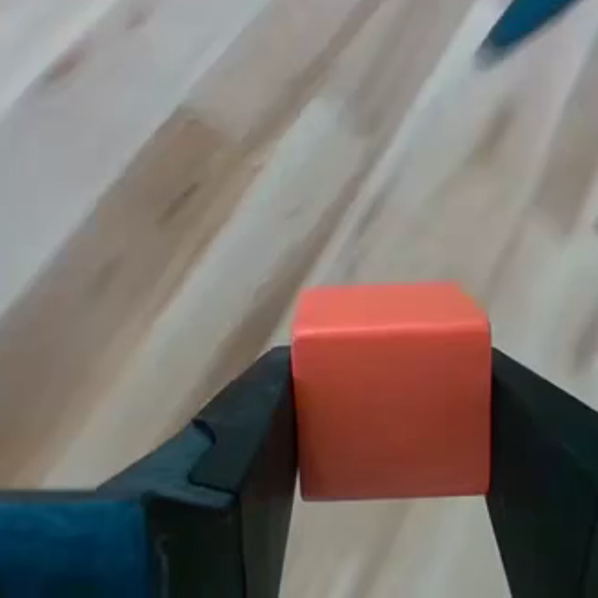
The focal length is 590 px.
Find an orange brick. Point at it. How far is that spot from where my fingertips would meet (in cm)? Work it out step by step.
Where the fingertips would meet: at (387, 379), depth ≈ 11.0 cm
Orange brick: at (391, 340), depth ≈ 8.8 cm
Forward = object depth - fingertip depth = 8.8 - 11.0 = -2.2 cm
Right of the fingertips ≈ -0.1 cm
Down from the fingertips ≈ -0.9 cm
Total distance = √(forward² + right² + down²) = √((-2.2)² + (-0.1)² + (-0.9)²) = 2.4 cm
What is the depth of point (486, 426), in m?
0.090
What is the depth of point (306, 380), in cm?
9.0
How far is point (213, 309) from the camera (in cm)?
23.8
